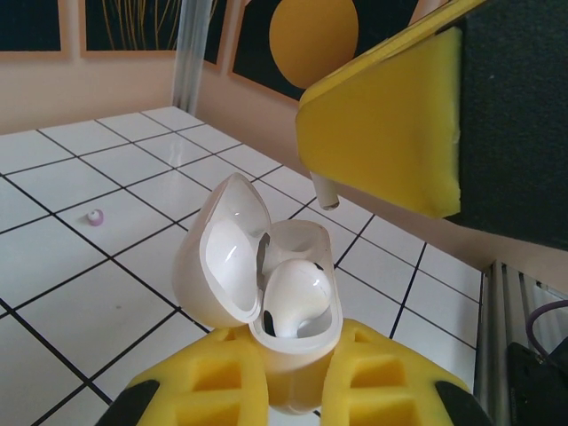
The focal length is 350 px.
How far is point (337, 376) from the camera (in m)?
0.06
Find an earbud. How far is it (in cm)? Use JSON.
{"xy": [298, 287], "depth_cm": 7.5}
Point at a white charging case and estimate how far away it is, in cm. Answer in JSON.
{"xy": [217, 287], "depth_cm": 6.9}
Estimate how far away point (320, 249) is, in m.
0.10
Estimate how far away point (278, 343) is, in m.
0.07
